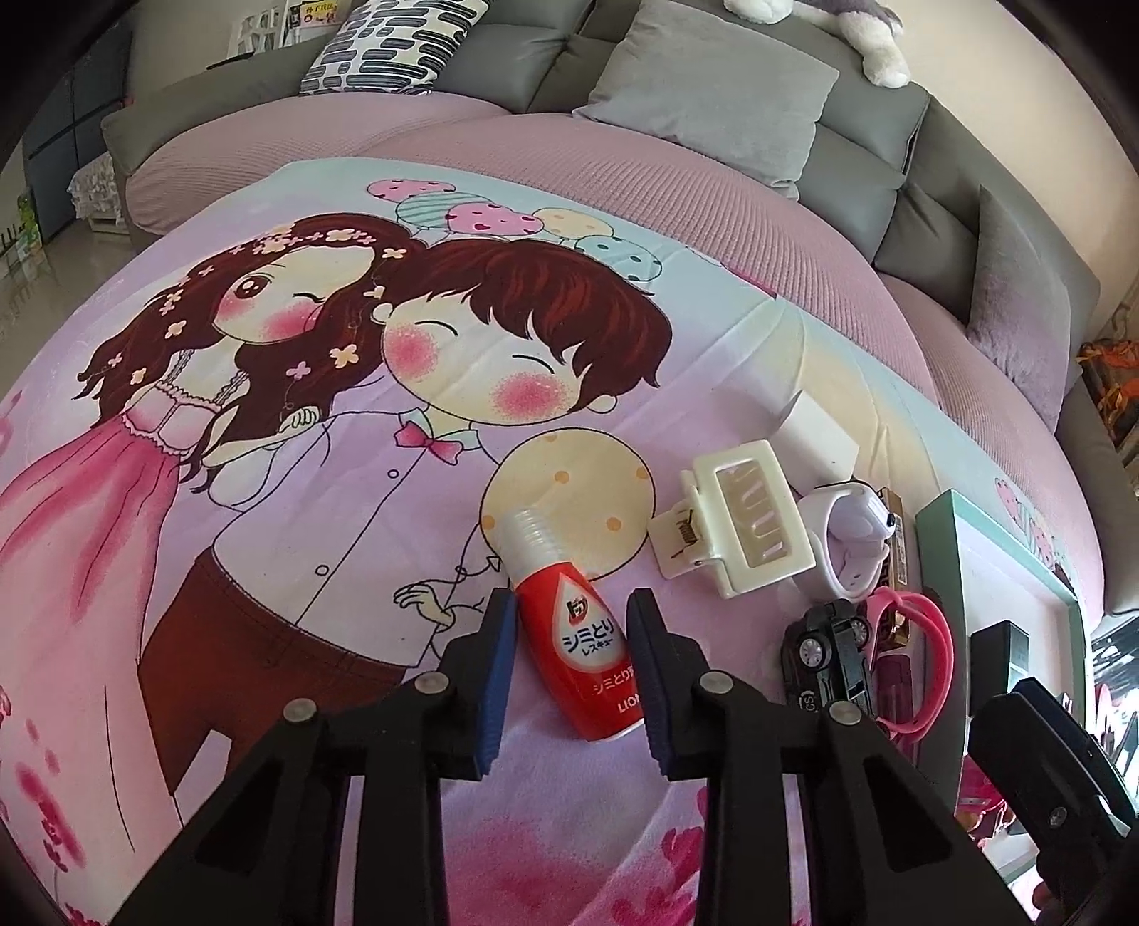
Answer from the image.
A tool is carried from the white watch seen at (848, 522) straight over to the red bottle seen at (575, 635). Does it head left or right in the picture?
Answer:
left
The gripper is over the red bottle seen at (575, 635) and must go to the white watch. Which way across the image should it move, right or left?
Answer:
right
